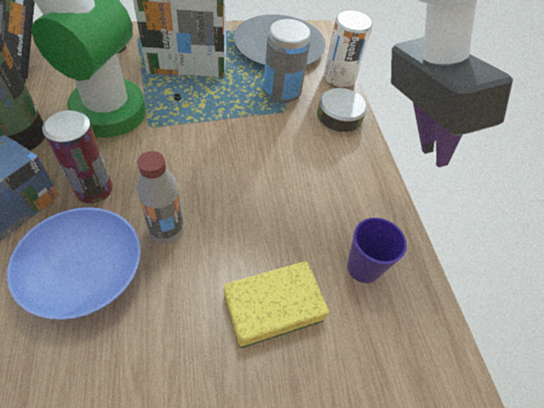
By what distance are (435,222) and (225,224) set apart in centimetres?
144.5

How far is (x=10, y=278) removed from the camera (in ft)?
1.546

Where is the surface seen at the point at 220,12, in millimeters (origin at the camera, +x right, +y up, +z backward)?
(-85, 317, -670)

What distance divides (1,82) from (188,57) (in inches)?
12.04

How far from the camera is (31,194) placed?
541 millimetres

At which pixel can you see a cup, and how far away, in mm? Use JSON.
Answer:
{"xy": [377, 246], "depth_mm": 551}

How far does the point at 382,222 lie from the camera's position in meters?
0.520

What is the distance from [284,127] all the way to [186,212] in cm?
23.9

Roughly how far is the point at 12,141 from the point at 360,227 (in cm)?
46.5

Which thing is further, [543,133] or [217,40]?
[543,133]

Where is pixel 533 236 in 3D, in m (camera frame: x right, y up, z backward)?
(1.155, -0.145, -1.792)

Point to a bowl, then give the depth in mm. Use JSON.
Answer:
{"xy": [73, 263], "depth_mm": 523}

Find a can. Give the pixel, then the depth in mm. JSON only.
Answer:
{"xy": [78, 155], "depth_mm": 502}

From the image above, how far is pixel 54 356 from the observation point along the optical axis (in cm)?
46.0

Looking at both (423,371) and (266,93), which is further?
(266,93)

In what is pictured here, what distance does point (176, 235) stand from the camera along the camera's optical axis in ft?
1.809

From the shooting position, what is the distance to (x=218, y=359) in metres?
0.473

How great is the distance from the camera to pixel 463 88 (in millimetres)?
382

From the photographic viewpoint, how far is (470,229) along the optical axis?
1787mm

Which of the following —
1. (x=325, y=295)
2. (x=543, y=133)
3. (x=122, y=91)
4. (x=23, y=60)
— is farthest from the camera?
(x=543, y=133)
